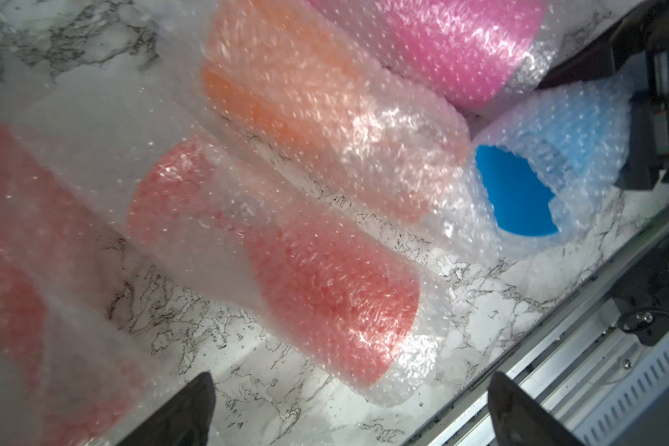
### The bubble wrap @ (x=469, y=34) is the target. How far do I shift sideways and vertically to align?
Right by 8.7 centimeters; up by 11.5 centimeters

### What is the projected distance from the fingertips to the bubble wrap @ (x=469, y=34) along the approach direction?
Around 16.7 centimeters

